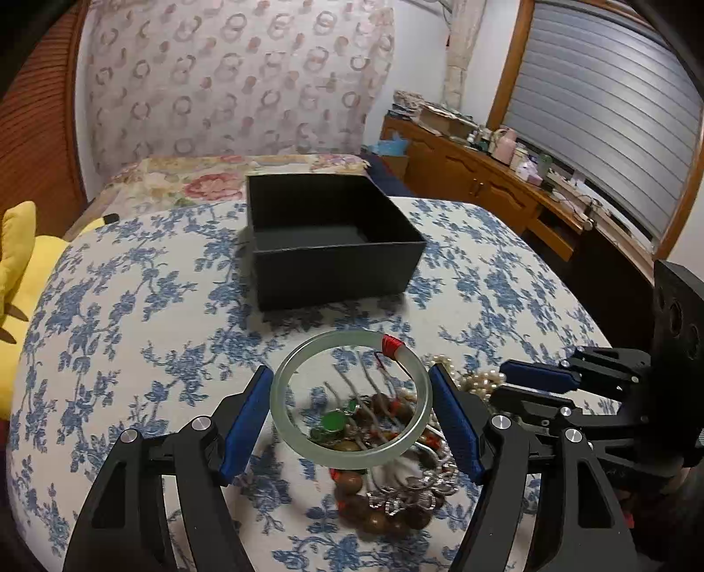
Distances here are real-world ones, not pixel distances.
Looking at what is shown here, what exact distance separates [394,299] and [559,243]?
4.026ft

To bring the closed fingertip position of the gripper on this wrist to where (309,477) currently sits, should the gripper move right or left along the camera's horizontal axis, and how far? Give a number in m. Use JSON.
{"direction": "left", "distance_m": 0.023}

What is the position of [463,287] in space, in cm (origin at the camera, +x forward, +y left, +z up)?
(26.4, -11.6, 1.2)

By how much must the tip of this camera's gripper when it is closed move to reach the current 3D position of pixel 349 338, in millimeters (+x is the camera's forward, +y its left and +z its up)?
(7, 1, 15)

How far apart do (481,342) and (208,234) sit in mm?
282

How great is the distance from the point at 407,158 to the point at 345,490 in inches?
79.78

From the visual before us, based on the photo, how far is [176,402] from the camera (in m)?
0.133

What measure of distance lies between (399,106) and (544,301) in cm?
220.1

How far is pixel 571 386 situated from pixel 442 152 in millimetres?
1766

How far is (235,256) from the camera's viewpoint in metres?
0.231

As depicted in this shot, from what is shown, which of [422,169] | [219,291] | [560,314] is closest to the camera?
[219,291]

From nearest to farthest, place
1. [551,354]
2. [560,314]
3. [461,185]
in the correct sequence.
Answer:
[551,354], [560,314], [461,185]

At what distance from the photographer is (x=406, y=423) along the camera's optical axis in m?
0.152

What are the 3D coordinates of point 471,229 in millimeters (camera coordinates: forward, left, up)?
(369, -178, 104)

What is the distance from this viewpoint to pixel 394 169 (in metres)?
1.774

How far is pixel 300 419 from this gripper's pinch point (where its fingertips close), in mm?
50

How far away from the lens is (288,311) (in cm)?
20.0

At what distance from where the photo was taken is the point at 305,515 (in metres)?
0.108

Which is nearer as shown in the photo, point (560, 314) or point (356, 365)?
point (356, 365)

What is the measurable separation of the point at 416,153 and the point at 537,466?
202.6cm

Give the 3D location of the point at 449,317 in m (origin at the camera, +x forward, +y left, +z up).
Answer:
(0.231, -0.087, -0.015)

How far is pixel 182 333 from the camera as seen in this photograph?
16.6 centimetres

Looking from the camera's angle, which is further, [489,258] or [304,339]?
[489,258]

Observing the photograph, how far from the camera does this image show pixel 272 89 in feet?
4.702

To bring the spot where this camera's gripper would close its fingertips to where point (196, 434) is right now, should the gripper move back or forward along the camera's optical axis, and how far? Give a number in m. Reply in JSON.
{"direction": "back", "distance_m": 0.066}

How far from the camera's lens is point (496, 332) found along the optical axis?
0.229 meters

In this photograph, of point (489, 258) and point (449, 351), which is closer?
point (449, 351)
